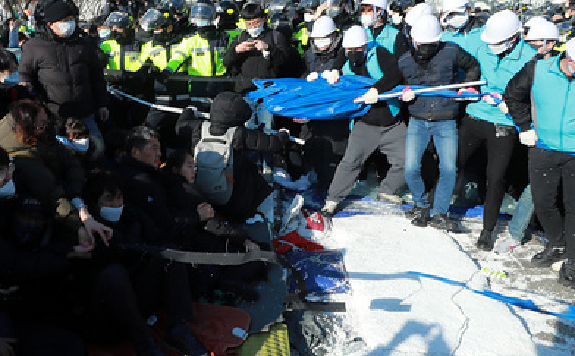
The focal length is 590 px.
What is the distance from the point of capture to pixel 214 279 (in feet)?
12.9

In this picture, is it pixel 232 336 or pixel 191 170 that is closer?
pixel 232 336

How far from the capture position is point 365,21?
6887 millimetres

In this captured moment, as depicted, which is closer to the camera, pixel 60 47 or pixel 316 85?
pixel 60 47

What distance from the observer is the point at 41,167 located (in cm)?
342

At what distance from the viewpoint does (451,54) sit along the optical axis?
5372 mm

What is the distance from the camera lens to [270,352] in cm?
334

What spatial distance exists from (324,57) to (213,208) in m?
2.45

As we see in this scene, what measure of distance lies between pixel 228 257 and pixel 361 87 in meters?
3.24

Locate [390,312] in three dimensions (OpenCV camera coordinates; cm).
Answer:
(70, 91, 404)

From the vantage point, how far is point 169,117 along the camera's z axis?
21.4 feet

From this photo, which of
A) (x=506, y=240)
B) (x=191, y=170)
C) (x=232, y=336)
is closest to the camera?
(x=232, y=336)

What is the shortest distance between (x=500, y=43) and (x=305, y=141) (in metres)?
2.33

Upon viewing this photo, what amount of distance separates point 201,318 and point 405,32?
426cm

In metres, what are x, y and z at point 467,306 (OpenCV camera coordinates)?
(1.25, 0.90, 4.18)

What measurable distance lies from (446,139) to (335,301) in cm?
208

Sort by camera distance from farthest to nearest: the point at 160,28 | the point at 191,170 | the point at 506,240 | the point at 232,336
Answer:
the point at 160,28
the point at 506,240
the point at 191,170
the point at 232,336

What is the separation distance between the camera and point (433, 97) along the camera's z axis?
17.8 feet

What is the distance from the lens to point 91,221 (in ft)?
10.8

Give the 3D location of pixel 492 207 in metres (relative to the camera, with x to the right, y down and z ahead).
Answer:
(1.78, 0.26, 5.24)

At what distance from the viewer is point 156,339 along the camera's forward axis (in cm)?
331

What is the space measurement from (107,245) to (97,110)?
2548mm

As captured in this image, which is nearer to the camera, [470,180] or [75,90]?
[75,90]
